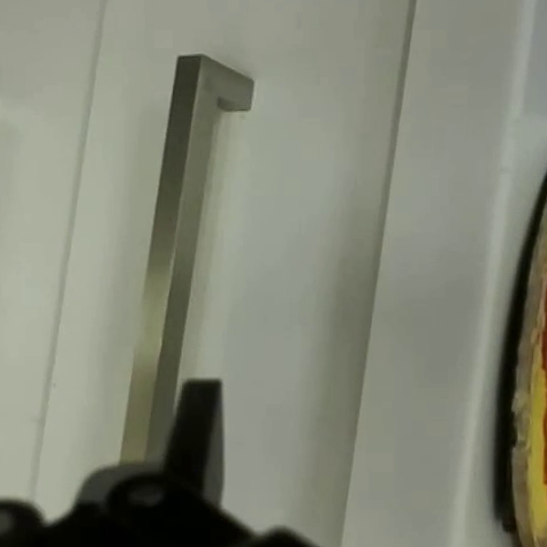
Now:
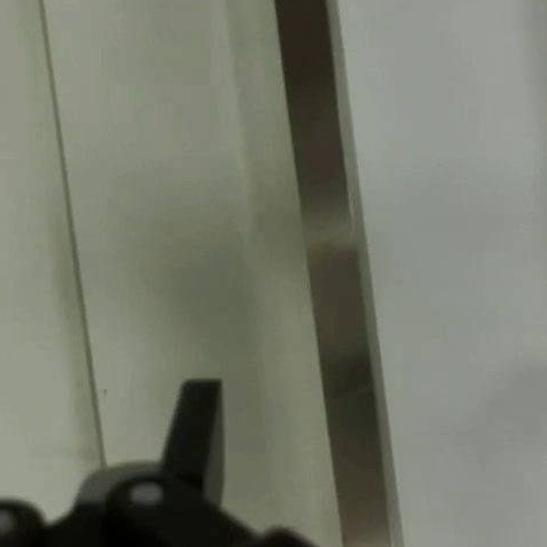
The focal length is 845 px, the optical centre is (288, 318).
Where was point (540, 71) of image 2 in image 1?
[327, 255]
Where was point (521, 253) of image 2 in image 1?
[290, 369]
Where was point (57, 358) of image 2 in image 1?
[42, 359]
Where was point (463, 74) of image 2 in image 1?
[288, 244]
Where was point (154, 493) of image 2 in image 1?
on the gripper
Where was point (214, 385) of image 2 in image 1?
on the gripper
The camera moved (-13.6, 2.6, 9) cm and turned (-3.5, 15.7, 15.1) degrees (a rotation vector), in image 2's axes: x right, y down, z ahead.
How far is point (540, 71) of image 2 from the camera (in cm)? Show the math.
Match in image 1: (327, 255)
Lens distortion: small
Without the rotation = (327, 255) rotated by (3.5, -15.7, -15.1) degrees = (68, 223)
Disparity in x = 68 - 540 = -472 px
Pixels from centre = 68 - 288 = -220 px
Depth = (focal length * move right - pixels from centre * move ahead) / disparity = (845 * (-13.6) - (-220) * 9) / (-472) = (-11492 - (-1980)) / (-472) = -9512 / (-472) = 20.2 cm
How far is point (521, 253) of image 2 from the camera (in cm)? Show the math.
Match in image 1: (290, 369)
Lens distortion: small
Without the rotation = (290, 369) rotated by (3.5, -15.7, -15.1) degrees = (63, 347)
Disparity in x = 63 - 521 = -458 px
Pixels from centre = 63 - 288 = -225 px
Depth = (focal length * move right - pixels from centre * move ahead) / disparity = (845 * (-13.6) - (-225) * 9) / (-458) = (-11492 - (-2025)) / (-458) = -9467 / (-458) = 20.7 cm
